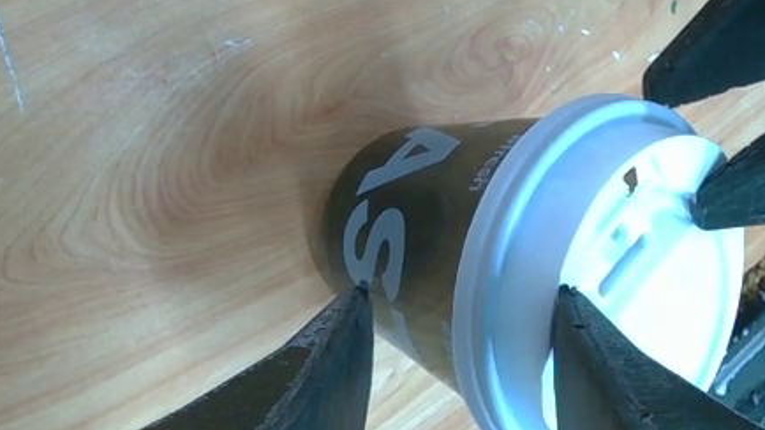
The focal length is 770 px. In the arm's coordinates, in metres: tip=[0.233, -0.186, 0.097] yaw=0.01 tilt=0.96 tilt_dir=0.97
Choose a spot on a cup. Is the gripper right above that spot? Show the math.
Cup: pixel (483, 214)
Going straight down, the gripper lands at: (450, 299)
Gap right in the picture ≈ 0.008 m
Gap up in the picture ≈ 0.017 m
Picture right, in the arm's axes = (cos(yaw), sin(yaw)) = (cos(0.01), sin(0.01)) = (1.000, 0.010)
Picture up, in the arm's axes = (-sin(yaw), cos(yaw)) = (-0.010, 1.000)
Move = gap right · picture right + gap up · picture up = 0.008 · (1.000, 0.010) + 0.017 · (-0.010, 1.000) = (0.008, 0.017) m
Goal = tip + move = (0.233, -0.186) + (0.008, 0.017) = (0.241, -0.169) m
Distance to move = √(0.008² + 0.017²) = 0.019 m
Lined up (within 0.02 m)? 0.019 < 0.02, so yes
